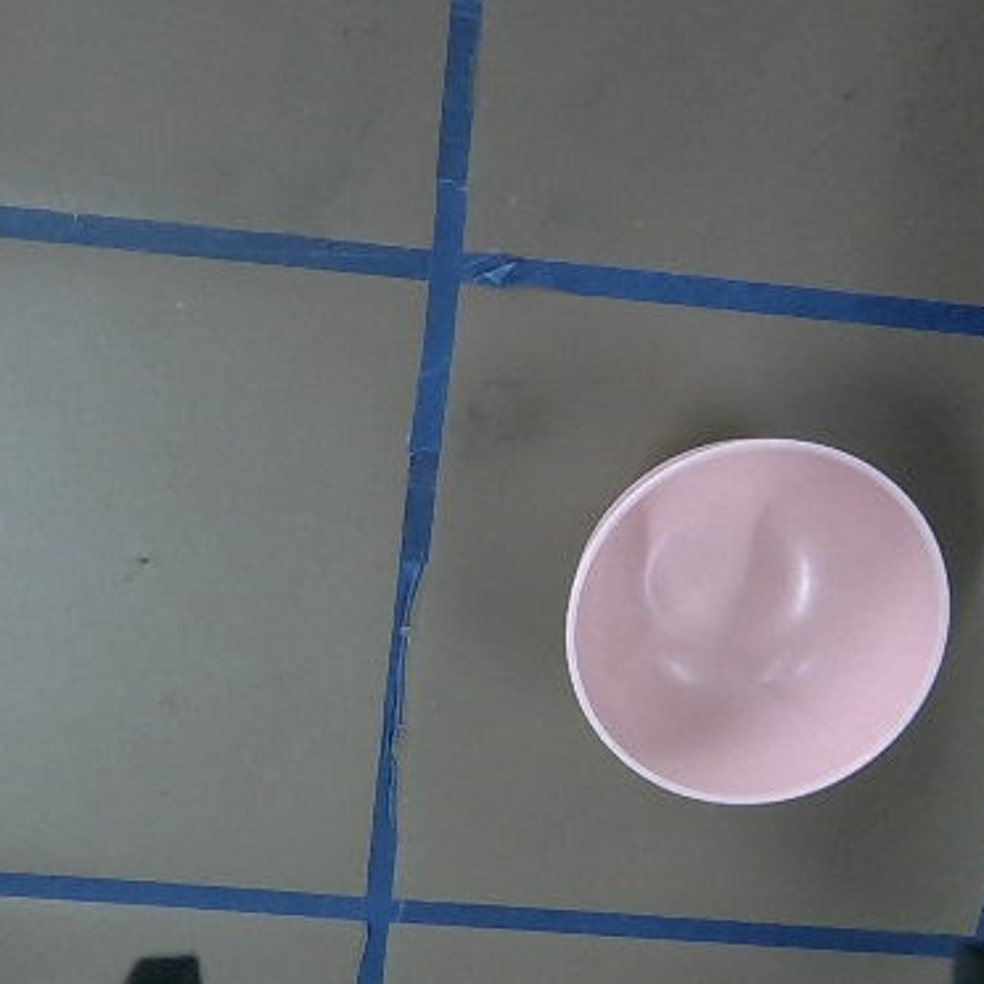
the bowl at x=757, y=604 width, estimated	118 mm.
